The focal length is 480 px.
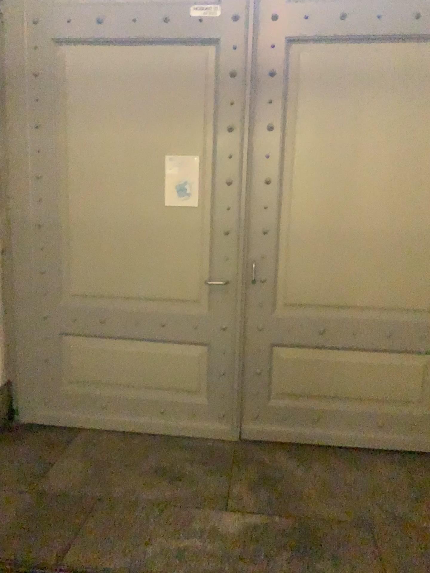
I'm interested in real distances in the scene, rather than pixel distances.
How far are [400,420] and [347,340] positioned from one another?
2.04 feet

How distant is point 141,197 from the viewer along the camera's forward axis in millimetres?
2994

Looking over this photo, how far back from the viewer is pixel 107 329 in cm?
315

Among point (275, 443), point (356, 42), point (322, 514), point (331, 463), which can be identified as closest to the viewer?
point (322, 514)

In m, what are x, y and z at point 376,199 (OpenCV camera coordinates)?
(0.97, -0.48, 2.87)

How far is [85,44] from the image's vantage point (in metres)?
2.89

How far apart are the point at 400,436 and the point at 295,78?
90.3 inches

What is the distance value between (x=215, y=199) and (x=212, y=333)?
2.77ft

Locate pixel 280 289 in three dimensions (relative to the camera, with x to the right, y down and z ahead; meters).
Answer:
(0.41, 0.05, 3.00)

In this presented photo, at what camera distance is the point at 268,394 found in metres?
3.11

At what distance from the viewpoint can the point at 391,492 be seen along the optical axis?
2652 millimetres

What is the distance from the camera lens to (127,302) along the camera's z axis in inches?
122

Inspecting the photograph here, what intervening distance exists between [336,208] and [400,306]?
725 mm

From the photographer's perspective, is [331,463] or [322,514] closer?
[322,514]

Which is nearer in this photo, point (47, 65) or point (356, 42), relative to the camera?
point (356, 42)

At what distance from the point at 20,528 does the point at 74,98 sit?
2392 millimetres

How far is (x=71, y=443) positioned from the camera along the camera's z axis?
3.10 meters

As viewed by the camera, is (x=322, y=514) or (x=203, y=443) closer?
(x=322, y=514)

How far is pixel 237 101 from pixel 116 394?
202cm

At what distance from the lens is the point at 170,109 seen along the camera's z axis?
2889mm

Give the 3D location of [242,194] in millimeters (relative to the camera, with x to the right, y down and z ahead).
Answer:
(168, -519, 2912)

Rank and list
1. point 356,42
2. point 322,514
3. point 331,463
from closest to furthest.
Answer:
point 322,514 < point 356,42 < point 331,463

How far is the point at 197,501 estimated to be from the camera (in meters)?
2.52
